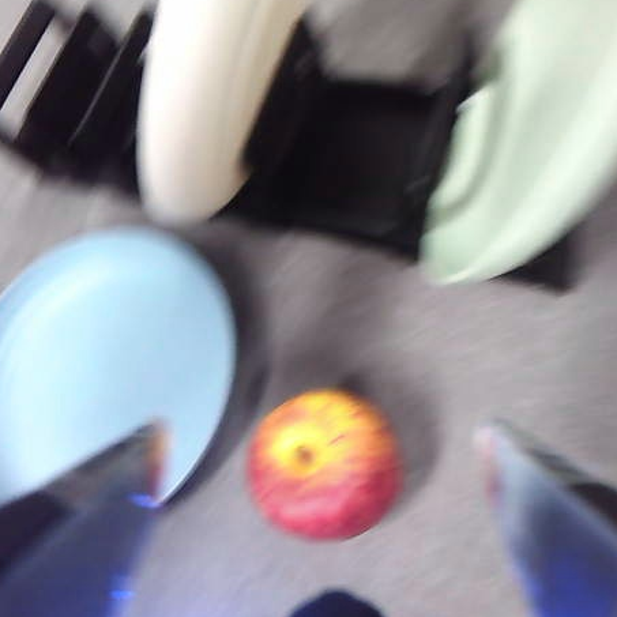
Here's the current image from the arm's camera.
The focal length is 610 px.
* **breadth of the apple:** 7.2 cm
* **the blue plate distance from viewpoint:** 41.0 cm
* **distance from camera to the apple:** 27.7 cm
